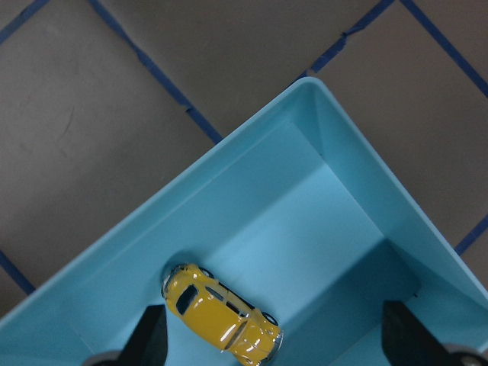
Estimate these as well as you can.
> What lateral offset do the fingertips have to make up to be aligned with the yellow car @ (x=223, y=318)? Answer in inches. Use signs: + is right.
-1.3
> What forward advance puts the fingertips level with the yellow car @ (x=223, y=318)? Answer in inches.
5.9
